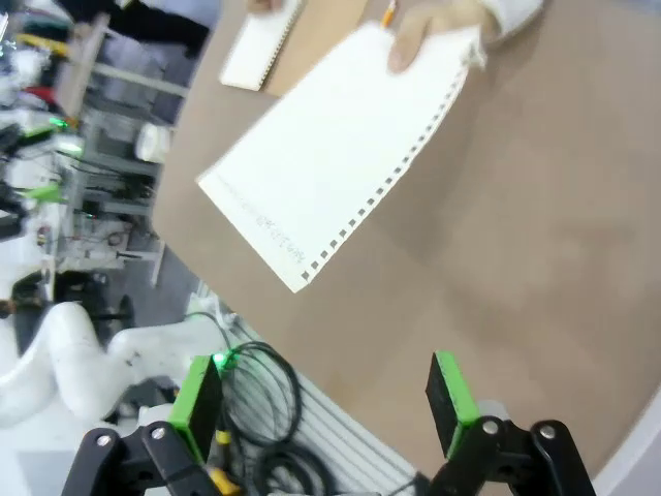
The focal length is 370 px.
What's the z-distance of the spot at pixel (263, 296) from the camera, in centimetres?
Approximately 54.7 centimetres.

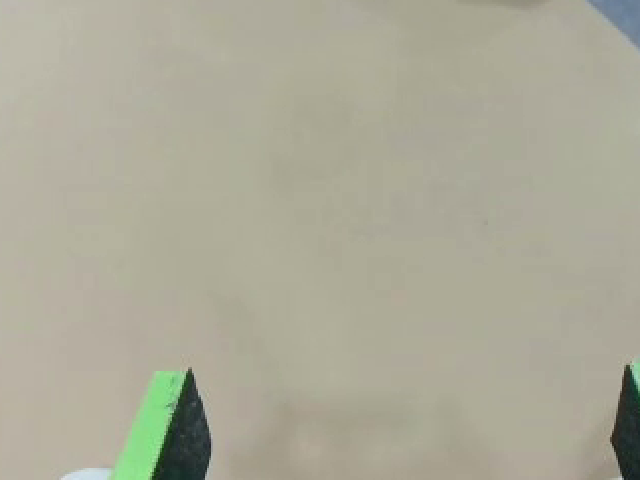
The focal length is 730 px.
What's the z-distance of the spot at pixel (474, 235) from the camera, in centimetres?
Approximately 50.5 centimetres.

